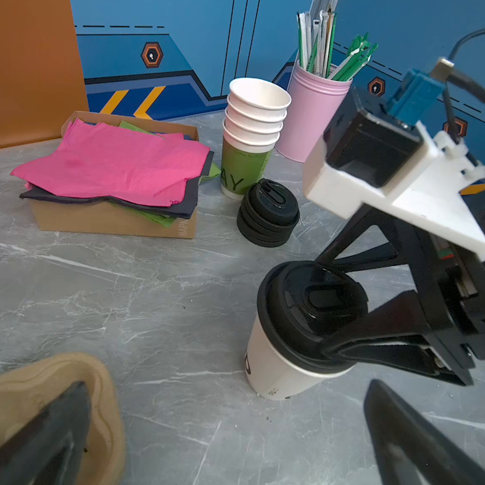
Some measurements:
### From the wrist camera's view, on which side of the gripper, left or right, could another object sit while sharing the lid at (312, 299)'s side?
Right.

### Which side of the lid do I put my fingers on to slide it closer to the gripper, left or right, in the camera view?
Right.

### If you were aiming the camera, would you swing it right or left to put the cardboard box at (105, 216) dead centre?
Left.

